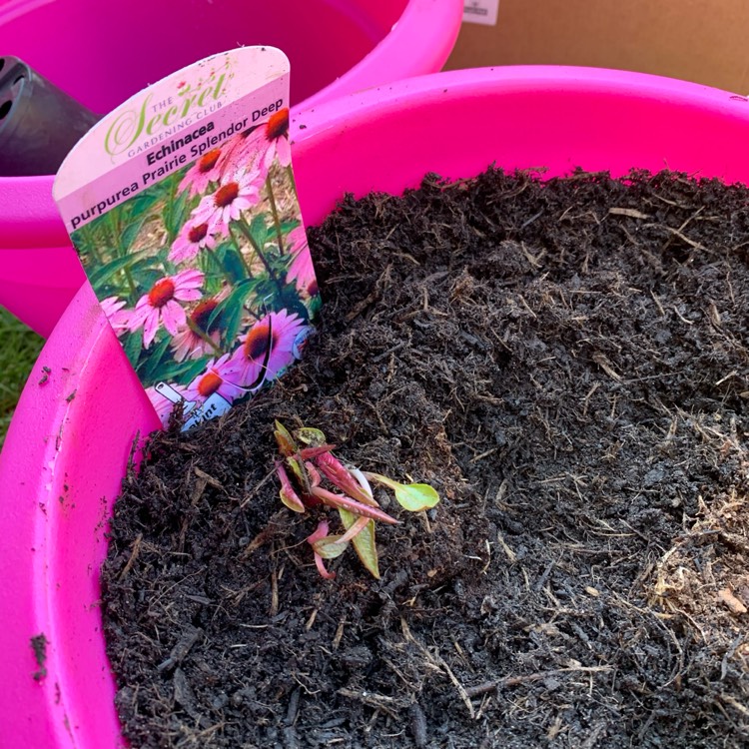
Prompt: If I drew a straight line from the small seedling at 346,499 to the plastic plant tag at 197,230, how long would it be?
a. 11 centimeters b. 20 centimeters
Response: a.

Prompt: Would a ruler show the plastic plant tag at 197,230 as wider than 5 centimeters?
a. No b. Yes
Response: b.

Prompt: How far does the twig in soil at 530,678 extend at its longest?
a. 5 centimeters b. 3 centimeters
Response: a.

